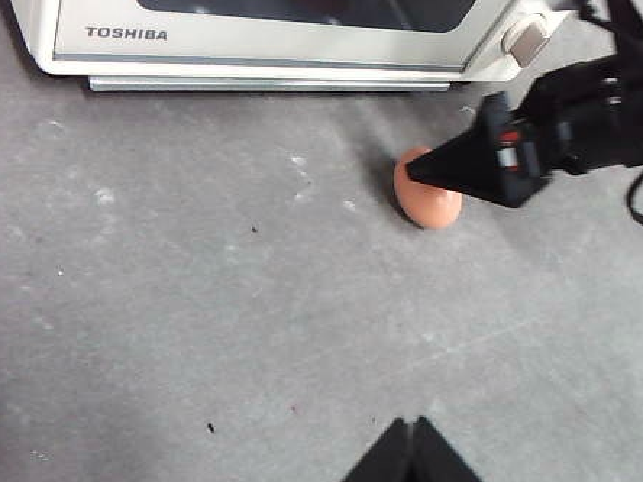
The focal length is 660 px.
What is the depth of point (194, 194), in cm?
37.8
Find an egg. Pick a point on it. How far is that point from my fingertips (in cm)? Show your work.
Where the fingertips would meet: pixel (417, 435), depth: about 12.3 cm
Egg: pixel (423, 199), depth: about 43.7 cm
Ahead = object depth - fingertip depth = 43.7 - 12.3 = 31.4 cm
Right of the fingertips: about 0.7 cm
Down from the fingertips: about -8.2 cm
Straight-line distance = sqrt(ahead^2 + right^2 + down^2) = sqrt(31.4^2 + 0.7^2 + (-8.2)^2) = 32.5 cm
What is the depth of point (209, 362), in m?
0.331
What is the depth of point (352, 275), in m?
0.405
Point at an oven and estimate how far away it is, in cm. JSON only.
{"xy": [113, 31], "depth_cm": 33.7}
